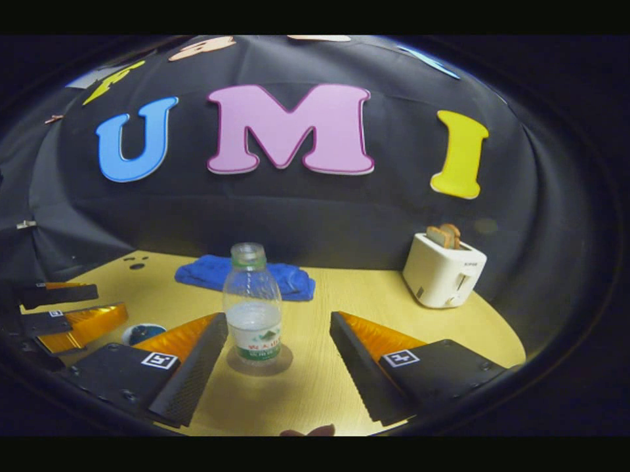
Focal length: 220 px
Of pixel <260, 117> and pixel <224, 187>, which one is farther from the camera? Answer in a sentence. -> I think pixel <224, 187>.
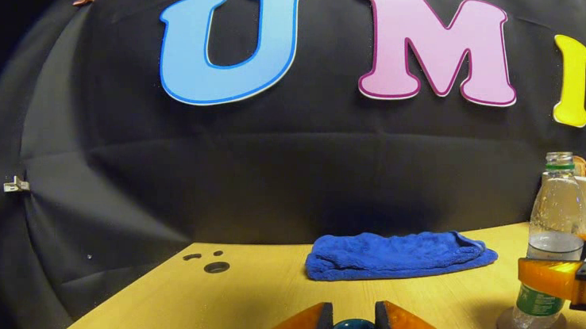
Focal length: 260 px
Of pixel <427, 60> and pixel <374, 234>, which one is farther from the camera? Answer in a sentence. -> I think pixel <374, 234>.
